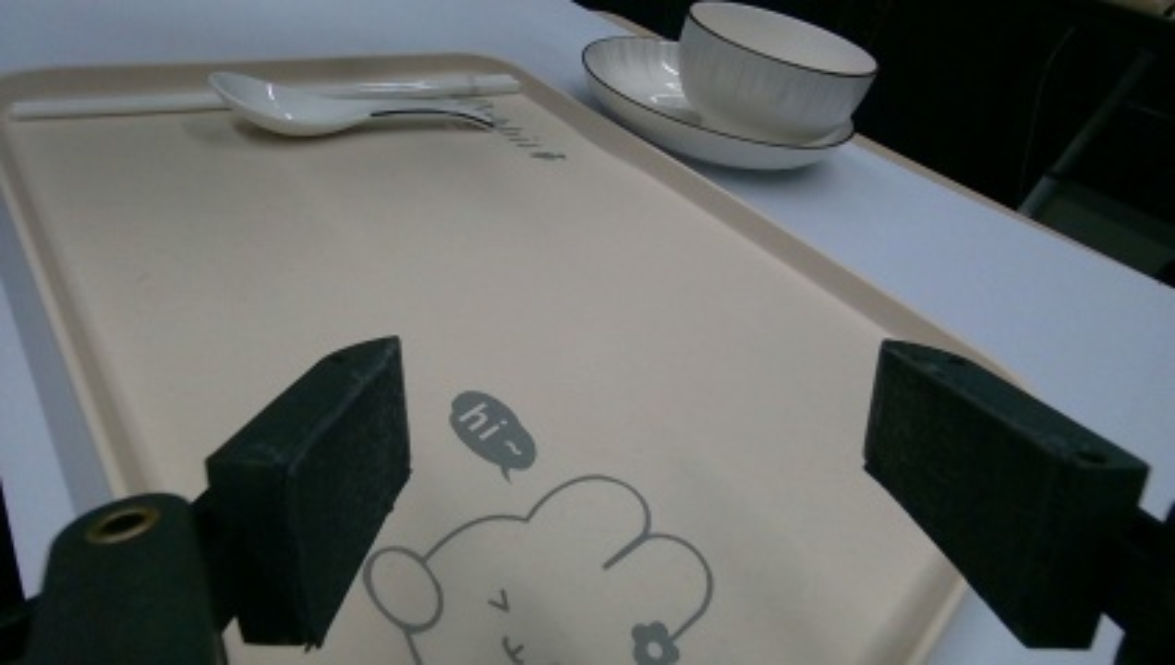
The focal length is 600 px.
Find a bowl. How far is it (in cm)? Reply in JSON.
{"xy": [777, 76], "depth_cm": 31.5}
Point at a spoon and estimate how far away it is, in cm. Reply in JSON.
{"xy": [284, 109], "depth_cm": 29.3}
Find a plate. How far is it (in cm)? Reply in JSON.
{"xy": [630, 62], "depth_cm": 43.5}
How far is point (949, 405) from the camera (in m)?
0.083
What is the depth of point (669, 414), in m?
0.197
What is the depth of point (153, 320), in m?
0.186
